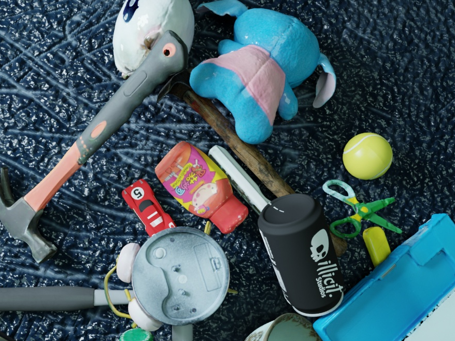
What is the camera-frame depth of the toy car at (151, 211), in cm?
64.7
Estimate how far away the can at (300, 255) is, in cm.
60.3
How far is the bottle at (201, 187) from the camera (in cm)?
64.0
